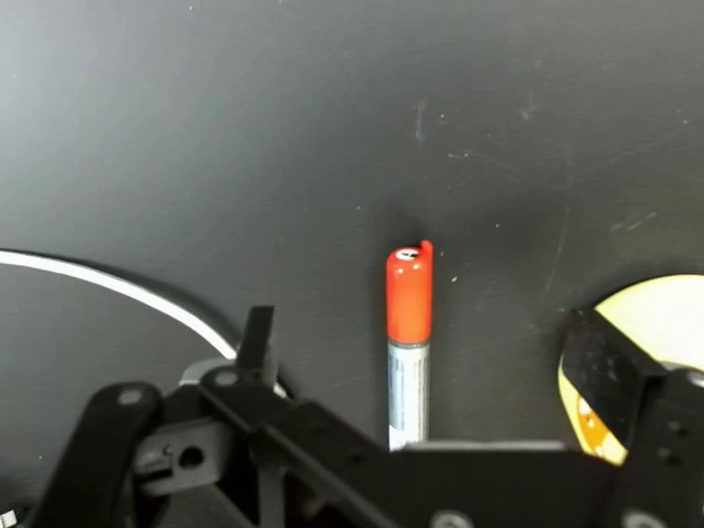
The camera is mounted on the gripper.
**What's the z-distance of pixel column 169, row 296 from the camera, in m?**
0.235 m

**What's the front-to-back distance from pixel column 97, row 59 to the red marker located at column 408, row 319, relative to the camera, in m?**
0.032 m

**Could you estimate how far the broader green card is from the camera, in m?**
There isn't a broader green card in this view.

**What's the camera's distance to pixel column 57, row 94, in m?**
0.197 m

